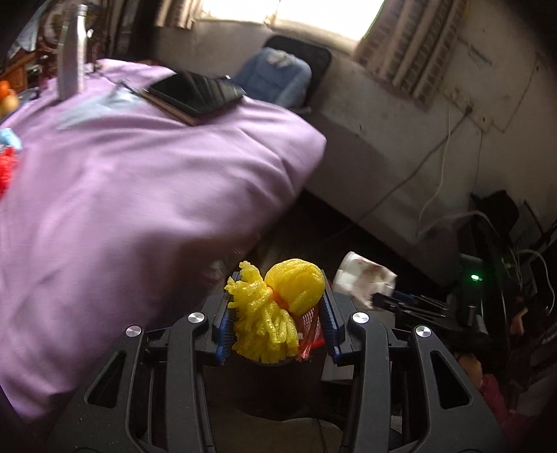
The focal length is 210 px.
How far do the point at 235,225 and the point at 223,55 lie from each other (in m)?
1.280

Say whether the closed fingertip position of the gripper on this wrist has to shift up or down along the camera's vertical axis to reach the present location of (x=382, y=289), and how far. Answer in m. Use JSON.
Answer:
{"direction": "down", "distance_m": 0.072}

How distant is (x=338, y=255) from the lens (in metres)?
1.180

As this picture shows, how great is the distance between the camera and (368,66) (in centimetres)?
55.6

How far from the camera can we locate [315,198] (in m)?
1.177

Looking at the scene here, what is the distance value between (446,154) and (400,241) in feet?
1.759

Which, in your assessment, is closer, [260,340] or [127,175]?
[260,340]

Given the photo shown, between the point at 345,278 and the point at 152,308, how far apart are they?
0.304 metres

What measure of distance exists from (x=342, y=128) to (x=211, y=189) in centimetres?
92.2

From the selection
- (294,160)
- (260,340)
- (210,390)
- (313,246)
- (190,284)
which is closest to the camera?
(260,340)

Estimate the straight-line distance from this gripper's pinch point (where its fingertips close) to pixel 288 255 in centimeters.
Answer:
100.7

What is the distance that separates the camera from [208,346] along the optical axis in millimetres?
64

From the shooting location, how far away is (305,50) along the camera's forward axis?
668 millimetres

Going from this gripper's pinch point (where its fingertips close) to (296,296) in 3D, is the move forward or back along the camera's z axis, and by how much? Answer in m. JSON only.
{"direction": "back", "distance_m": 0.035}

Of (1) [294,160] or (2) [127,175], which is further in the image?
(1) [294,160]

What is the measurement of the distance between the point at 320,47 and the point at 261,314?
3.105 feet

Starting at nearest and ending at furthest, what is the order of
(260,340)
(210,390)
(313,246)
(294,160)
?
(260,340) → (294,160) → (210,390) → (313,246)

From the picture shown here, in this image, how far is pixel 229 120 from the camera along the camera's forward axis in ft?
0.702

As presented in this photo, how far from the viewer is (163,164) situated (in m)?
0.144

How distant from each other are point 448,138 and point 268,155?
0.909 meters

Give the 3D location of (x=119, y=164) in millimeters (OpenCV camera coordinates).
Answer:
(-132, -49, 136)

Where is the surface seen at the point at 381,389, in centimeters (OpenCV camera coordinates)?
(2.8, 4.5, 4.0)

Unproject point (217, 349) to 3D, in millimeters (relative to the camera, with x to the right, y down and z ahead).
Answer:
(-22, 45, 64)

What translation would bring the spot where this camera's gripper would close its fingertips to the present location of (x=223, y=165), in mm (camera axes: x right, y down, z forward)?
(-42, -80, 27)

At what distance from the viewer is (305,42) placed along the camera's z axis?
674mm

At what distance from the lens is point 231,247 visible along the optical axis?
145 mm

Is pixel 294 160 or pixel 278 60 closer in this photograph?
pixel 294 160
